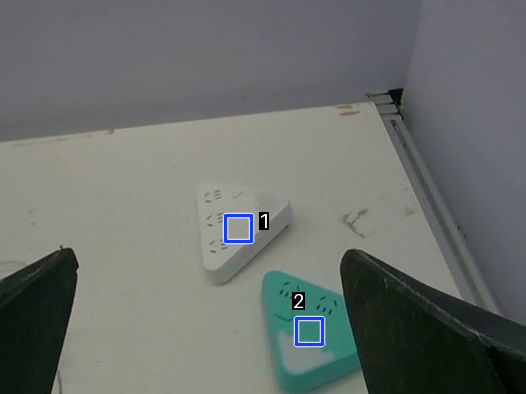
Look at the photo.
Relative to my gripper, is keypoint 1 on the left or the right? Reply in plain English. From what I can see, right.
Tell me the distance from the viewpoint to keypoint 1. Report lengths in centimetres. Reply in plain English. About 55.5 centimetres.
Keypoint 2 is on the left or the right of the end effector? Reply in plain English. I'm going with right.
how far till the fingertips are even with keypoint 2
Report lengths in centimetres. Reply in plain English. Approximately 11.2 centimetres.
